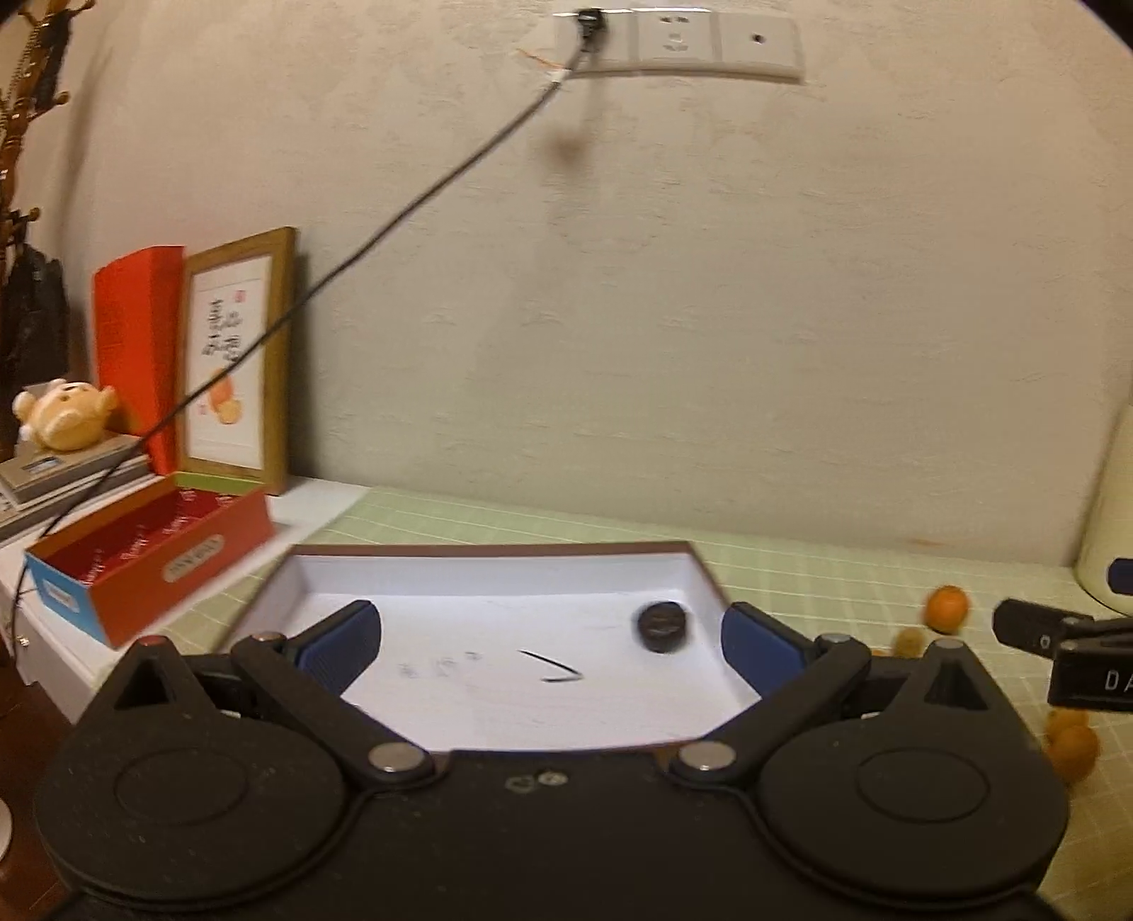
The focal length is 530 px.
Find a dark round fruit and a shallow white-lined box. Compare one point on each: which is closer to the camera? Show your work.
Dark round fruit: pixel (665, 625), depth ≈ 34.8 cm
Shallow white-lined box: pixel (454, 577), depth ≈ 41.1 cm
Depths: 34.8 < 41.1
Closer: dark round fruit
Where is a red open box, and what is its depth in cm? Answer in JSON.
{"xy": [151, 555], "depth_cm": 33.8}
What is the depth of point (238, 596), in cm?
39.4
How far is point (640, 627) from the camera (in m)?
0.353
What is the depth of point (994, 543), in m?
0.462
